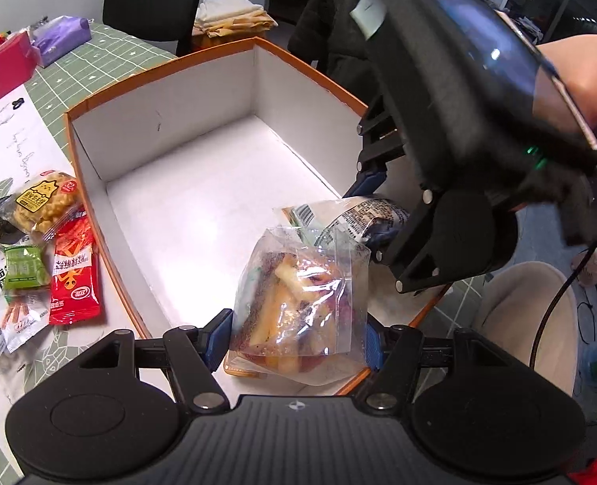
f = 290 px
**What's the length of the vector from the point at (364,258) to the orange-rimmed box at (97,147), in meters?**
Around 0.259 m.

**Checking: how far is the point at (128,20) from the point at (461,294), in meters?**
Around 0.901 m.

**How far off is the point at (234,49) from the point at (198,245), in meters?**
Around 0.200 m.

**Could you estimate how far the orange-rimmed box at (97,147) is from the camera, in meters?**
Around 0.223 m.

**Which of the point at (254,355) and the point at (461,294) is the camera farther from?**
The point at (461,294).

